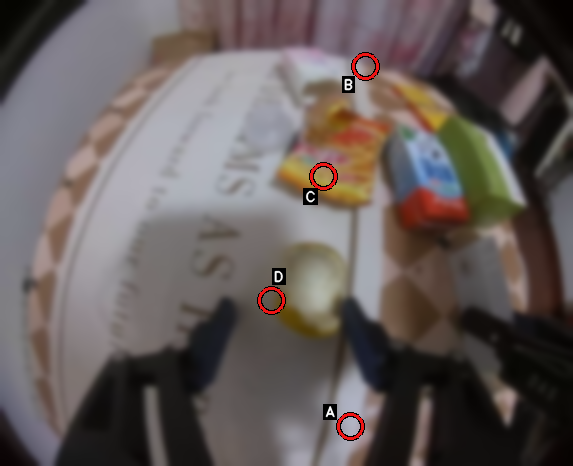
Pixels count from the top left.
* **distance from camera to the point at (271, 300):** 0.13 metres
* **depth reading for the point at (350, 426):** 0.10 metres
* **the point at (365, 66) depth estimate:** 0.24 metres
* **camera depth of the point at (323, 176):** 0.14 metres
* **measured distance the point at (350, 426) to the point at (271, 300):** 0.10 metres
